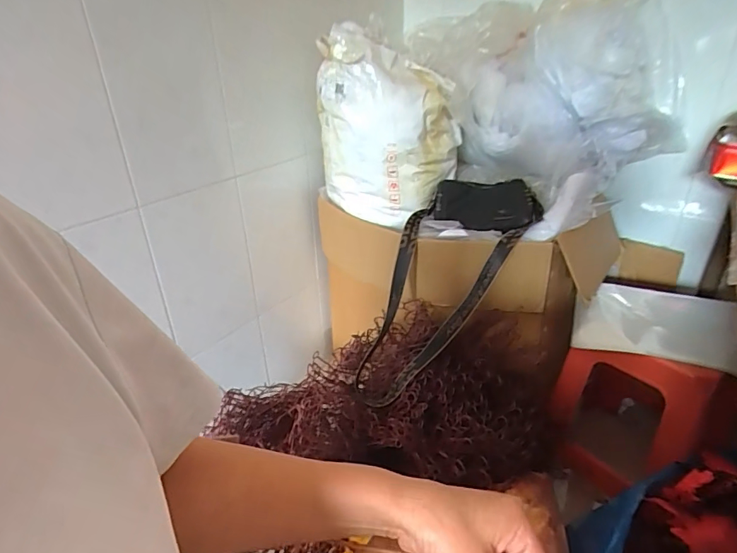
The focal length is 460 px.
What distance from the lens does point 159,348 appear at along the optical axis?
286mm

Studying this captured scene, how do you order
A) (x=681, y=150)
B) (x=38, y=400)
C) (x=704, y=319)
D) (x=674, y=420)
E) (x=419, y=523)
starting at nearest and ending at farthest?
1. (x=38, y=400)
2. (x=419, y=523)
3. (x=674, y=420)
4. (x=704, y=319)
5. (x=681, y=150)

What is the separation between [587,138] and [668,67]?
0.921 ft

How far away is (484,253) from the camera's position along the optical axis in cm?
101.6

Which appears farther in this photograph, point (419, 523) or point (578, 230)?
point (578, 230)

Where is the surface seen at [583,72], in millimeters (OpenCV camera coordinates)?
(485, -458, 1035)

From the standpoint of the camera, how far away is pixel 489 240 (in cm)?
102.7

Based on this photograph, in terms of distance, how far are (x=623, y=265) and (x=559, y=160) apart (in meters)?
0.46

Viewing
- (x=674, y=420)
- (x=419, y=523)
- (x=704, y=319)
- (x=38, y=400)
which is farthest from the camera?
(x=704, y=319)

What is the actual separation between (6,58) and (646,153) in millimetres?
1420

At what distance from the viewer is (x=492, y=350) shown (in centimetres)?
109.6

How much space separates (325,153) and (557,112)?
0.58 m

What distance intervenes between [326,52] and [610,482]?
3.868 ft

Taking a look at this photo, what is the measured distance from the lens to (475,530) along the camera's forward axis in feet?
1.00

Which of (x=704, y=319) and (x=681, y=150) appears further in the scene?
(x=681, y=150)

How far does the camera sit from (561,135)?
1.13 m

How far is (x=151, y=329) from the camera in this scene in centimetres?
28.4

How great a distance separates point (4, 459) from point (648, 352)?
1034 millimetres

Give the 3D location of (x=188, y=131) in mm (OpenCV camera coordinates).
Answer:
(-396, -318, 1009)

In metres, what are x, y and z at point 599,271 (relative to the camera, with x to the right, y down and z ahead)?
(0.670, -0.014, 1.332)

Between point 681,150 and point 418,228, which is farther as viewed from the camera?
point 681,150

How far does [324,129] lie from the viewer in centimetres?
115.6

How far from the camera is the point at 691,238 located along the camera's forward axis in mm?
1329
